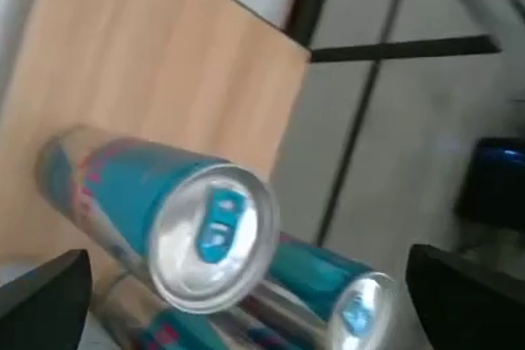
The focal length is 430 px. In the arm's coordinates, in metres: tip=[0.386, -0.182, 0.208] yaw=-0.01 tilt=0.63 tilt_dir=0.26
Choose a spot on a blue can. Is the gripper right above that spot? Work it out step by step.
Blue can: at (166, 220)
Spot straight below the gripper: (162, 235)
Offset right in the picture ≈ 0.002 m
Offset up in the picture ≈ 0.005 m
Picture right, in the arm's axes = (cos(yaw), sin(yaw)) = (cos(-0.01), sin(-0.01)) = (1.000, -0.010)
Picture up, in the arm's axes = (-sin(yaw), cos(yaw)) = (0.010, 1.000)
Move = offset right × picture right + offset up × picture up = 0.002 × (1.000, -0.010) + 0.005 × (0.010, 1.000) = (0.002, 0.005) m
Goal = tip + move = (0.386, -0.182) + (0.002, 0.005) = (0.388, -0.177) m
Distance to move = √(0.002² + 0.005²) = 0.005 m
Lined up (within 0.02 m)? 0.005 < 0.02, so yes
